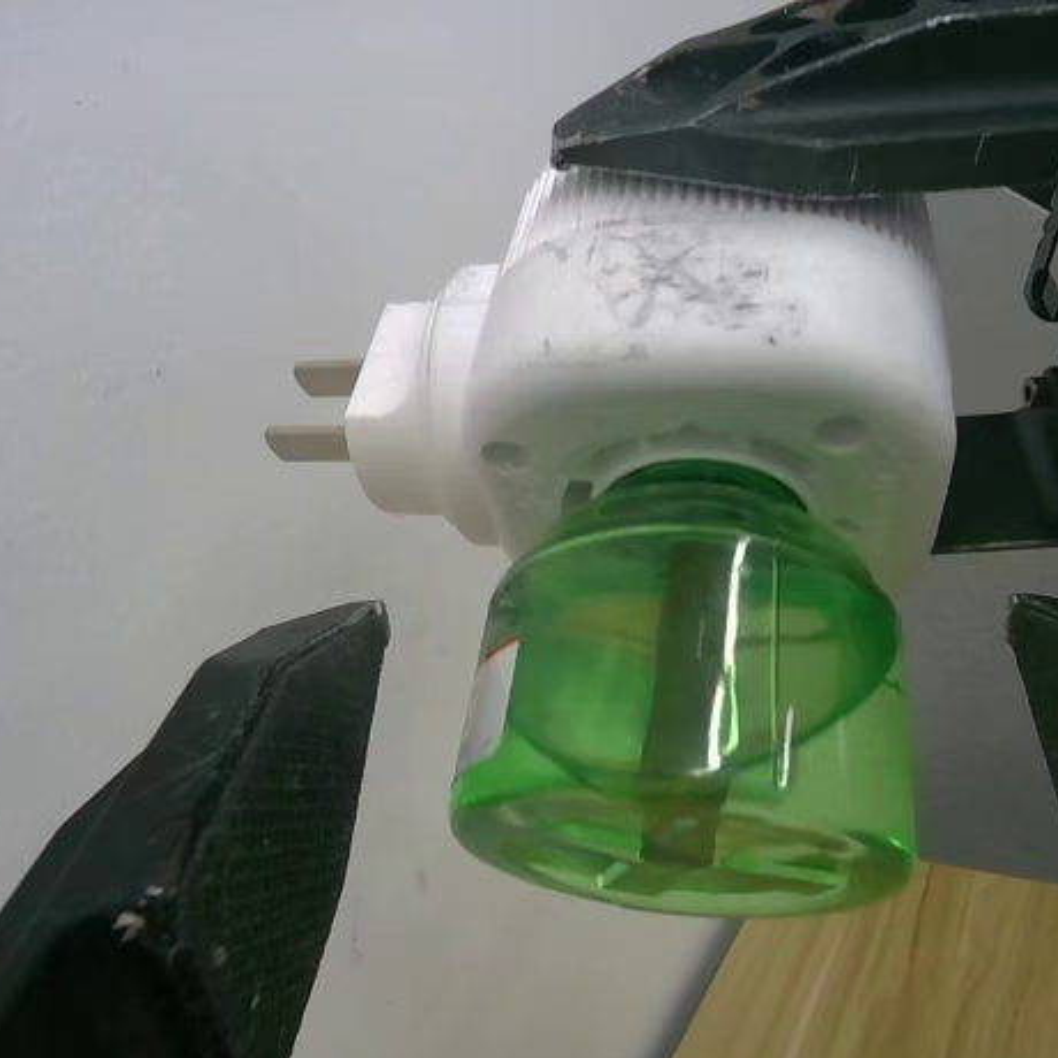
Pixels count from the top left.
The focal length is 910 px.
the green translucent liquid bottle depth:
3.0 inches
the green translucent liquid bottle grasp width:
1.6 inches
